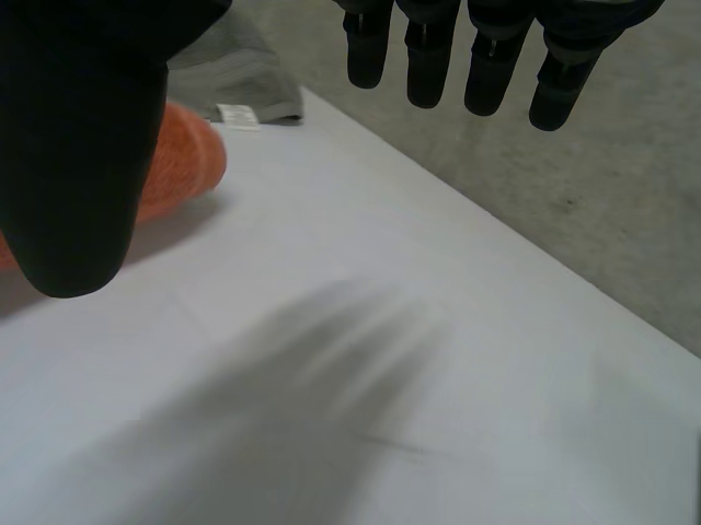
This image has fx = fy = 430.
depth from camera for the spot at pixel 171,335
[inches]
9.2 inches.
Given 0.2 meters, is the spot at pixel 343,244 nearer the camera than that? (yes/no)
No.
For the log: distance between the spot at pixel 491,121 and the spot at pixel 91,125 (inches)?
25.9 inches.
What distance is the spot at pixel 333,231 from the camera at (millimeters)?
382 millimeters.
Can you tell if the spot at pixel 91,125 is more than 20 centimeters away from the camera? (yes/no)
No.
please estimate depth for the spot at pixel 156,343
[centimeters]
22.5 centimeters.
